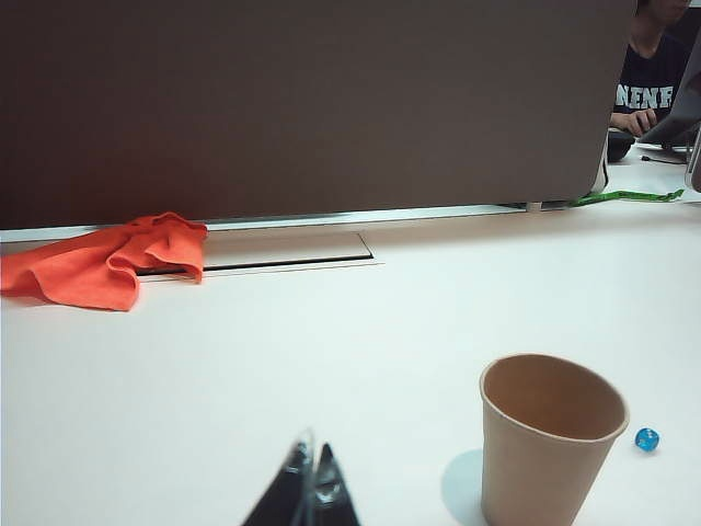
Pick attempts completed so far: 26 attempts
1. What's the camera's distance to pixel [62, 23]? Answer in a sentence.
It's 57.9cm away.
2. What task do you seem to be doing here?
Tabletop pick-and-place, perhaps with the cup
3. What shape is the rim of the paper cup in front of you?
Round
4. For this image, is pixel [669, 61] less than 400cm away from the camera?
yes
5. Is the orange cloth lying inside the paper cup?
No, the orange cloth is lying on the table, away from the cup.
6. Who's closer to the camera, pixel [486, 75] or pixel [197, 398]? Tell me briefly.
Pixel [197, 398].
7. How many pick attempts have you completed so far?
I have completed 26 pick attempts so far.
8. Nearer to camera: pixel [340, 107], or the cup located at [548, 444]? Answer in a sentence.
It looks like the cup located at [548, 444] is nearer.
